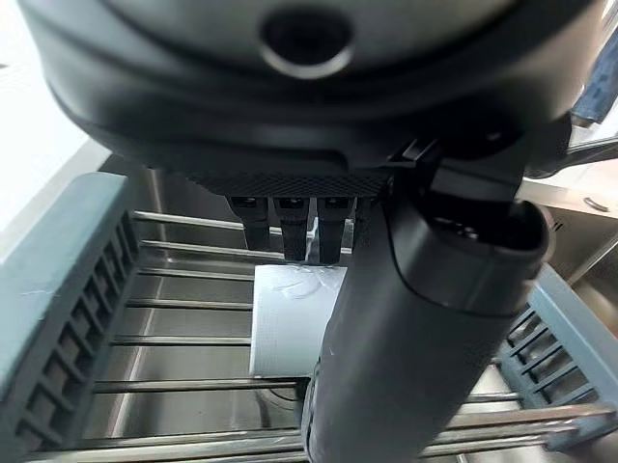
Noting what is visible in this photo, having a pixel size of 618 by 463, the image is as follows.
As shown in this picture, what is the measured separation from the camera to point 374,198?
90mm

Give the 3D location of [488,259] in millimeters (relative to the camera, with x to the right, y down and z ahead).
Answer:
(36, 4, 64)

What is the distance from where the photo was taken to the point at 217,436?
0.424 feet

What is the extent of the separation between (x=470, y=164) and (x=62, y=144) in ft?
1.053

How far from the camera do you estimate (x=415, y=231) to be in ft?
0.227

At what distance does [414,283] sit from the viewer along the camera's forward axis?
7.3 cm

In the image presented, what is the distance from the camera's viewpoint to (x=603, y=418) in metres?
0.173

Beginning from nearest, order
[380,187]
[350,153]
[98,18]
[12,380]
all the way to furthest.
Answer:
[98,18]
[350,153]
[380,187]
[12,380]

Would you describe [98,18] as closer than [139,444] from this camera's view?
Yes

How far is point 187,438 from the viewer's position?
127mm

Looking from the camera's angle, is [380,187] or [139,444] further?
[139,444]

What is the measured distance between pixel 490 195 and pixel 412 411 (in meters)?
0.070

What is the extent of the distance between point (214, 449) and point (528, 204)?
0.146 m

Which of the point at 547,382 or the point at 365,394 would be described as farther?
the point at 547,382

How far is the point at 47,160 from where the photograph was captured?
0.228 meters

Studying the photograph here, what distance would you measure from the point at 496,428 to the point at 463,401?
0.317ft

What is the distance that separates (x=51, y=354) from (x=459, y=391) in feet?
0.574

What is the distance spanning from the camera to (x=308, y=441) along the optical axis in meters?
0.121

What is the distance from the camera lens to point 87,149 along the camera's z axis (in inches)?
9.76

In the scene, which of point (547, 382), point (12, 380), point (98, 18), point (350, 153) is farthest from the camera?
point (547, 382)

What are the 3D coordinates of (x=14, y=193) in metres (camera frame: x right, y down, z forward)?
(-0.206, -0.034, 0.195)

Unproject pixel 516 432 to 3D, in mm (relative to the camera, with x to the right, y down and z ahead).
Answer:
(109, 107, 165)
